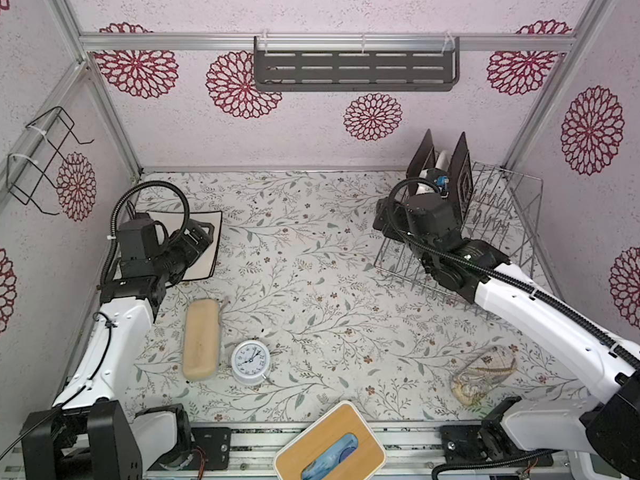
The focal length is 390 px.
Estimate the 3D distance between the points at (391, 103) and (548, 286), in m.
0.63
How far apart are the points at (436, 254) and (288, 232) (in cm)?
57.0
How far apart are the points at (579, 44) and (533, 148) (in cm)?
32.0
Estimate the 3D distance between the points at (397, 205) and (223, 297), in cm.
49.7
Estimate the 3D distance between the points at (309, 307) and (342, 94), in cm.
57.7
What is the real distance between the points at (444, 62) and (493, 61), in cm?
16.4
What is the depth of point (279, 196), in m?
1.17
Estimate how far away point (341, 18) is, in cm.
91.9
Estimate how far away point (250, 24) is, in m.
0.92
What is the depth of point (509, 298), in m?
0.51
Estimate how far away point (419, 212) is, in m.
0.59
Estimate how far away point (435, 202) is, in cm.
58.6
